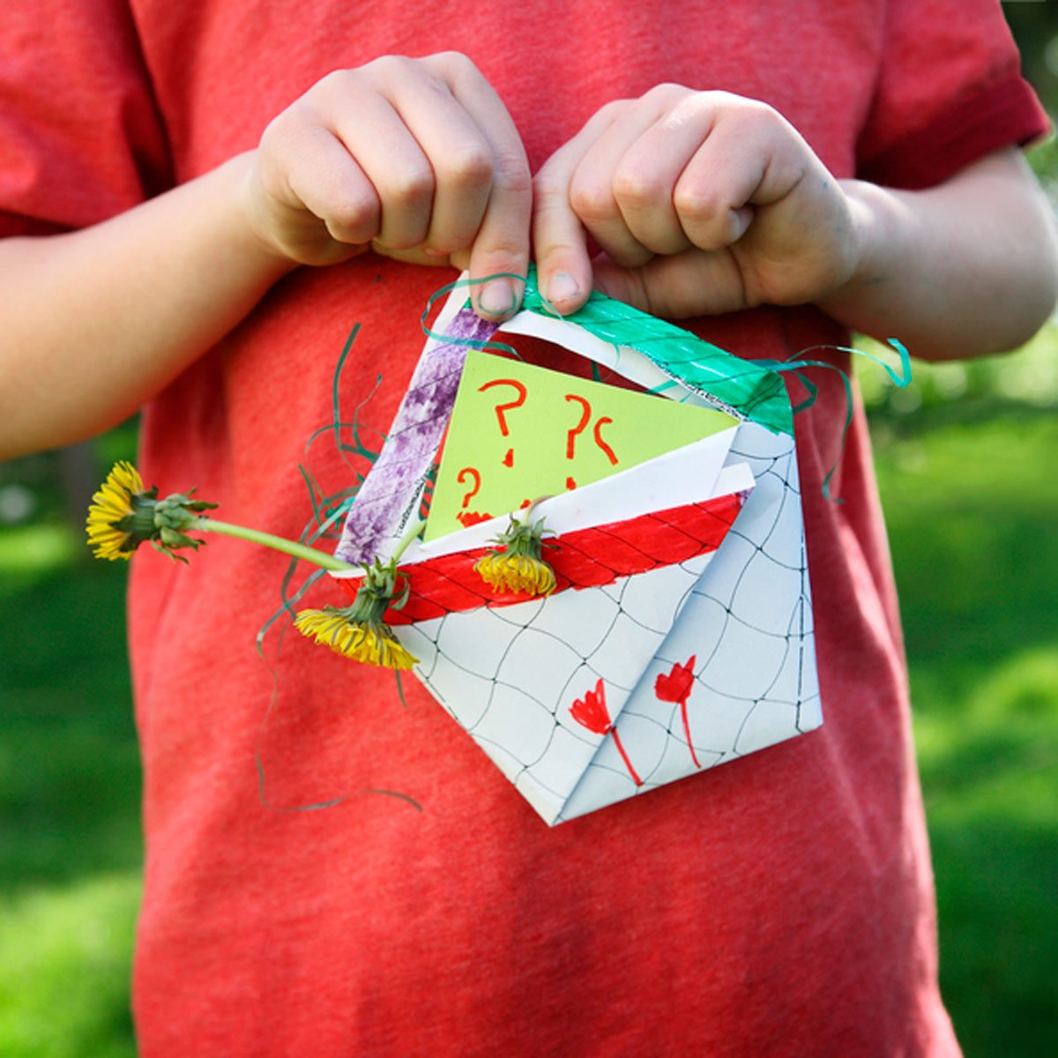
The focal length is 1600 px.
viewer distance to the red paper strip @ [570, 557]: 48.1 cm
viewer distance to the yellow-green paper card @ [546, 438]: 47.7 cm
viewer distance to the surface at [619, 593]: 48.7 cm
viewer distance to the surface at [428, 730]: 54.1 cm
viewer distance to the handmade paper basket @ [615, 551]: 47.9 cm
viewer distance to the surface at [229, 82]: 56.7 cm
